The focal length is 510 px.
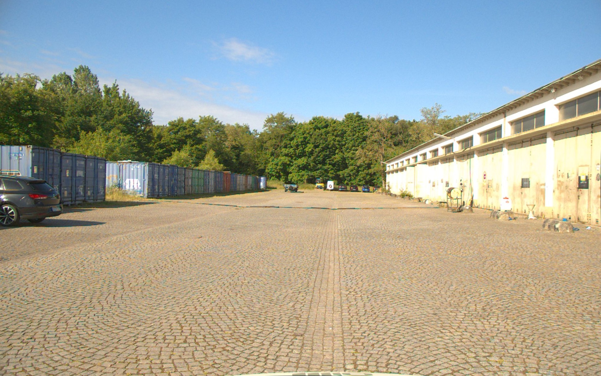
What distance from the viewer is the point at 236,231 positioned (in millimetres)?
15274

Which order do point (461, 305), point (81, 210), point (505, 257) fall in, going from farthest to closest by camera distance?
point (81, 210), point (505, 257), point (461, 305)

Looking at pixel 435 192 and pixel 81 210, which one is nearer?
pixel 81 210

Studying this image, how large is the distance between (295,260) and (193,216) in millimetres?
13660

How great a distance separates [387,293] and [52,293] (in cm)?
446

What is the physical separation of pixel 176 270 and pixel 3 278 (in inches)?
99.7

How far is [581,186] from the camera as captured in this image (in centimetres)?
1969

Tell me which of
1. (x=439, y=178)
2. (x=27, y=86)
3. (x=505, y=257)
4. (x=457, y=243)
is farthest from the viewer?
(x=27, y=86)

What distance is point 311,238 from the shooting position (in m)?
14.3

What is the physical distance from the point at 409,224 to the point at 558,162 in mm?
7672

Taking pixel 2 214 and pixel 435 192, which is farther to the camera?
pixel 435 192

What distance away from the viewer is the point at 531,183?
24.8m

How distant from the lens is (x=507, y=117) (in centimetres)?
2807

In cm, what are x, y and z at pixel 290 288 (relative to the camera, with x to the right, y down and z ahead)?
(-22, 146, 748)

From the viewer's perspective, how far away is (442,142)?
45.1m

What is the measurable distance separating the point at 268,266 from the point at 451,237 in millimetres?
7433

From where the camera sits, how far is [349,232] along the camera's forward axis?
16.6 m

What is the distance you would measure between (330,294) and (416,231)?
1016 centimetres

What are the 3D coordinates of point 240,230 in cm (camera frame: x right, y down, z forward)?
(-204, 135, 1580)

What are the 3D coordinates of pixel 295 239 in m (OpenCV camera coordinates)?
(-0.25, 1.41, 13.67)

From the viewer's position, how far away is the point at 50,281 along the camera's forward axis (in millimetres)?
7249

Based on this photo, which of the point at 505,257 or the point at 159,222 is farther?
the point at 159,222

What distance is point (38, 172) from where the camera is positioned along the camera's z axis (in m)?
23.2
